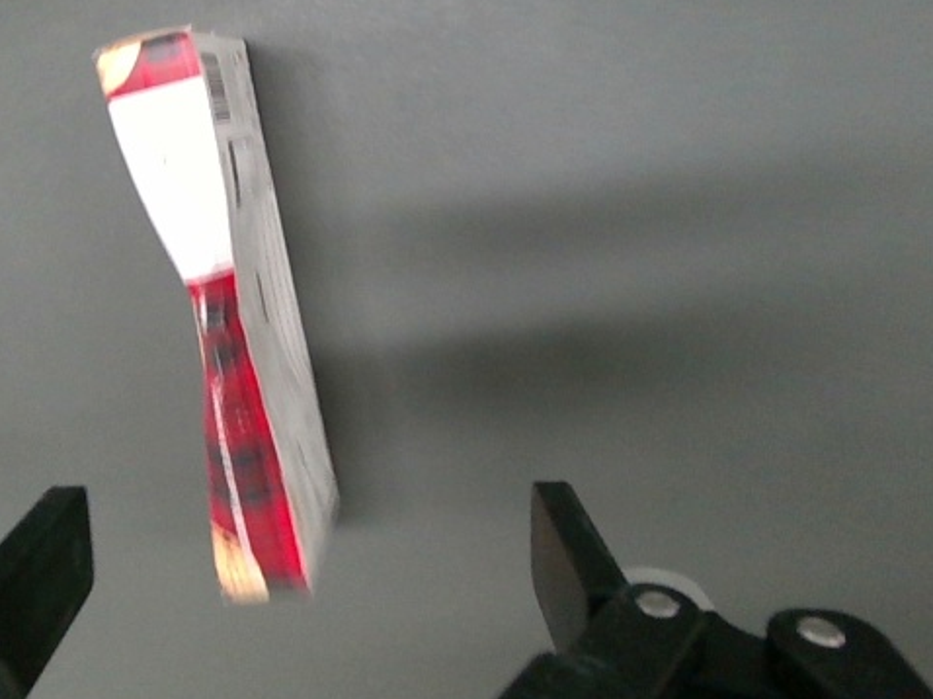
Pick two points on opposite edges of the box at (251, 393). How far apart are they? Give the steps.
Physical size: about 24.1 cm
Opposite edges: (164, 31), (299, 591)
Apparent size = sqrt((299 - 164)^2 + (591 - 31)^2) = 576 px
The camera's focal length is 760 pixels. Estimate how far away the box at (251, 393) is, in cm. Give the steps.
Depth = focal length * physical size / apparent size = 760 * 24.1 / 576 = 31.8 cm
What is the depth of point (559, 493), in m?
0.139
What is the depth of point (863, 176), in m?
0.327
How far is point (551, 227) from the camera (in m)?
0.355
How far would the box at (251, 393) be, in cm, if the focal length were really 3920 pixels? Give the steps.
Depth = focal length * physical size / apparent size = 3920 * 24.1 / 576 = 164.0 cm
